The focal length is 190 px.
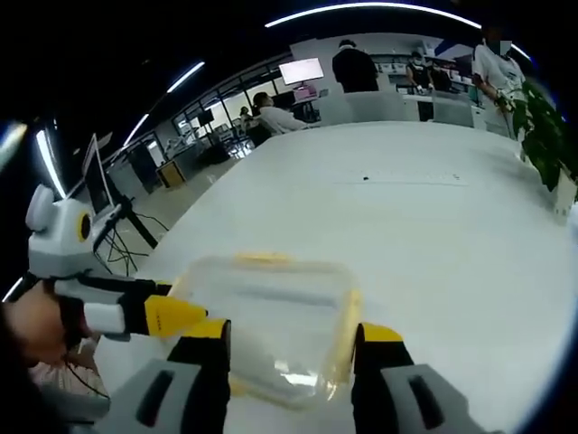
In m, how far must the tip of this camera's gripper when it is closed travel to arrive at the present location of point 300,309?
0.052

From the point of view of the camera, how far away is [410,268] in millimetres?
188

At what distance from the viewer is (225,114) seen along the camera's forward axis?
4271 millimetres

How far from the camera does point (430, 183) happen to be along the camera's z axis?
0.932ft

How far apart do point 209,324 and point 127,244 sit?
3487 mm

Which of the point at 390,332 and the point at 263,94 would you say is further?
the point at 263,94

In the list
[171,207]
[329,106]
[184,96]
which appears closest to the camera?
[329,106]

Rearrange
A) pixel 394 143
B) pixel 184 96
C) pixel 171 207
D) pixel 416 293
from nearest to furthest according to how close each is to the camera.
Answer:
pixel 416 293
pixel 394 143
pixel 171 207
pixel 184 96

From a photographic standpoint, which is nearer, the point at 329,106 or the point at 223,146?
the point at 329,106

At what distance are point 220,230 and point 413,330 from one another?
36.4cm

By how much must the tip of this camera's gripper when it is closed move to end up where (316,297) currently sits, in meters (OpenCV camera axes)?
(0.014, 0.008, 0.052)

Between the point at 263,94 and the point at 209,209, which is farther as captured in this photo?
the point at 263,94

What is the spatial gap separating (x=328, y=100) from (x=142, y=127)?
5826 mm

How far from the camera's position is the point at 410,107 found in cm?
156.3

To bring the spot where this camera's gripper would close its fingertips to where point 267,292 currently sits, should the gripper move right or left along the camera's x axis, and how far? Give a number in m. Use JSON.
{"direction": "left", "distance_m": 0.036}

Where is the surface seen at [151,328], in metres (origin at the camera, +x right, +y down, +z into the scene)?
(-0.101, 0.070, 0.097)

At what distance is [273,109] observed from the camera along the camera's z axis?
1.591 m

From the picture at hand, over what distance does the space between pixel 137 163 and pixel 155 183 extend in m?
0.881

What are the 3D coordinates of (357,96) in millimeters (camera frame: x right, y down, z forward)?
(314, -644, 694)

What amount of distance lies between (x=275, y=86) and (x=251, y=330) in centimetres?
531.2

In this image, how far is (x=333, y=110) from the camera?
2.563 ft

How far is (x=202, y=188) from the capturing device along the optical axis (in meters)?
3.005

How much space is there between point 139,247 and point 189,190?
156.7 cm

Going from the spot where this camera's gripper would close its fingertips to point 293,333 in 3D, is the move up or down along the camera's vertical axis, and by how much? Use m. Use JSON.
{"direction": "down", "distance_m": 0.038}

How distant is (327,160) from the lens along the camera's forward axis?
1.576 ft

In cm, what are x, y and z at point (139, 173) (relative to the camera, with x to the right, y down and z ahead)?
(-433.0, -169.5, 399.1)

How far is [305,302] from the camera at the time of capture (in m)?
0.179
